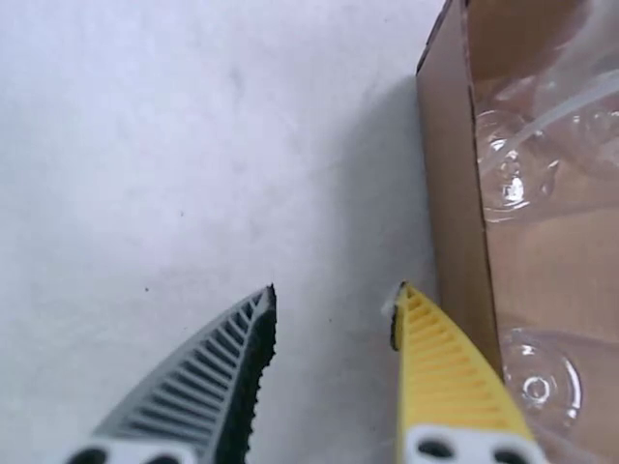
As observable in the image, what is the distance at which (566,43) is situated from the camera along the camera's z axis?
0.144 m

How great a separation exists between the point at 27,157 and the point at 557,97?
19.0 centimetres

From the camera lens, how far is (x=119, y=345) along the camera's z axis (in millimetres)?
157

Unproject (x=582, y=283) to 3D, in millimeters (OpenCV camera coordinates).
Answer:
(98, 19, 153)

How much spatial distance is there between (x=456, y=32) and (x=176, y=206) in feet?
0.345

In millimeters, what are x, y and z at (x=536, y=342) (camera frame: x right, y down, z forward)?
(81, 39, 151)

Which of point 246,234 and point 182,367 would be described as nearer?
point 182,367

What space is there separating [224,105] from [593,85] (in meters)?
0.131

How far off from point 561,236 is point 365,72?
0.297 feet

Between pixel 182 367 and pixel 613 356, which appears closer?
pixel 182 367

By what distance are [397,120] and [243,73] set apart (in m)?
0.059

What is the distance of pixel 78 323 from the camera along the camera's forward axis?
0.157m

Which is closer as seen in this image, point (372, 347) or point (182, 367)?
point (182, 367)

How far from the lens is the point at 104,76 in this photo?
160 millimetres

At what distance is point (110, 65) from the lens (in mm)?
160

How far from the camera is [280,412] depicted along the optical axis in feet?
0.513

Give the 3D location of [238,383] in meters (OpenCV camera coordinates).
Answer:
(-0.013, 0.033, 0.093)

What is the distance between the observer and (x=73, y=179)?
159 mm

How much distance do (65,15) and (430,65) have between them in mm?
131

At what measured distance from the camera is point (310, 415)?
0.513ft

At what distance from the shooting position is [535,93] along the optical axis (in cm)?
15.7
